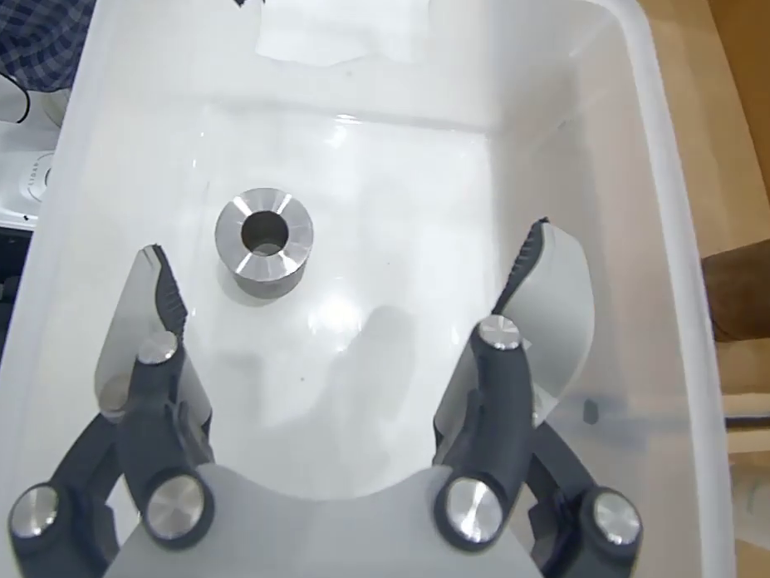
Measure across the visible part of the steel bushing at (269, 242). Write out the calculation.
Real size ≈ 3.7 cm
Endpoints: (215, 242), (311, 242)
Apparent size = 311 - 215 = 96 px
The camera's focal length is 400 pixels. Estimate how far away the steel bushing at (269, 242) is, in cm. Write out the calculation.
Distance = focal length * real size / apparent size = 400 * 3.7 / 96 = 15.4 cm
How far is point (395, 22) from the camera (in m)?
0.167
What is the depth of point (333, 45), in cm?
18.2
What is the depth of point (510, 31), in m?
0.168
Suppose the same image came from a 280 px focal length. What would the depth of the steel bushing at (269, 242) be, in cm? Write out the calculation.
Distance = focal length * real size / apparent size = 280 * 3.7 / 96 = 10.8 cm
